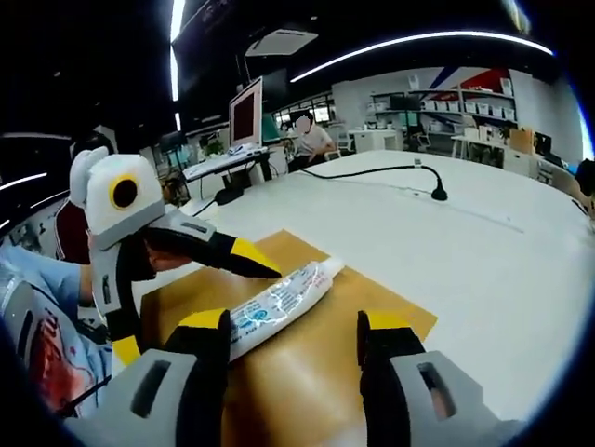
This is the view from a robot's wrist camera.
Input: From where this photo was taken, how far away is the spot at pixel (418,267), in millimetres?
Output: Maybe 187 mm.
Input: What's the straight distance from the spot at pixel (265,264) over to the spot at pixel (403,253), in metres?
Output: approx 0.166 m
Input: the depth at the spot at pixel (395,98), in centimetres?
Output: That's 283.0 cm.
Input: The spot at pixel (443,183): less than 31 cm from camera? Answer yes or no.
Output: no
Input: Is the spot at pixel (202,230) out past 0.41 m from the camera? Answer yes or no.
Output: no
